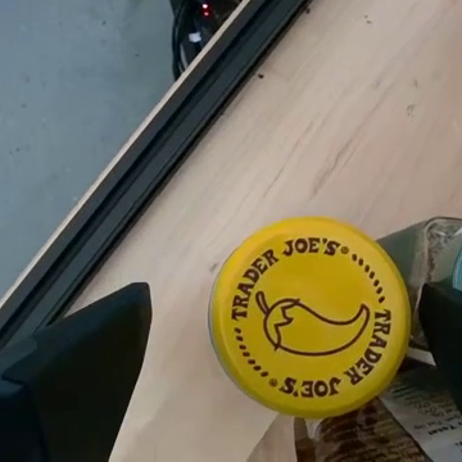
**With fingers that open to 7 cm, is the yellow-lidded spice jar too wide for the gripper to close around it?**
no

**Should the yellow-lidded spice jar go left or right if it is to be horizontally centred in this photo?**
left

